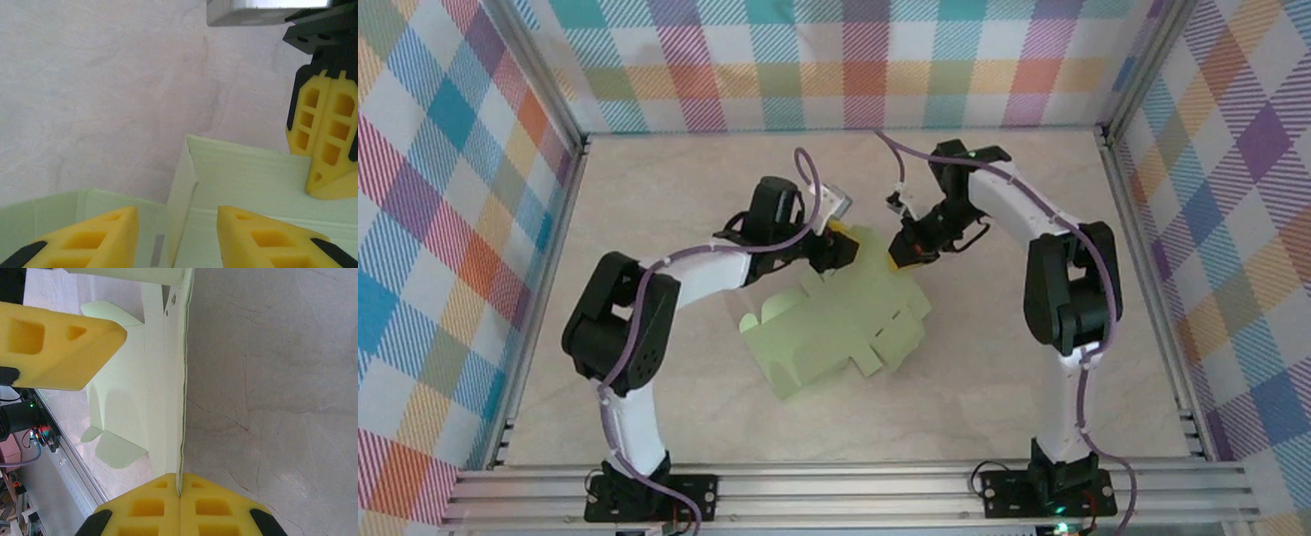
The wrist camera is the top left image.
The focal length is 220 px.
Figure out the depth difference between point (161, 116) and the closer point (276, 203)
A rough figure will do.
124 millimeters
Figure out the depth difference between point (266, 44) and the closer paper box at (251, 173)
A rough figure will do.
278 millimeters
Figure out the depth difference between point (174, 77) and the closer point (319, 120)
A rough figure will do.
175 millimeters
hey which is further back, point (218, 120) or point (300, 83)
point (218, 120)
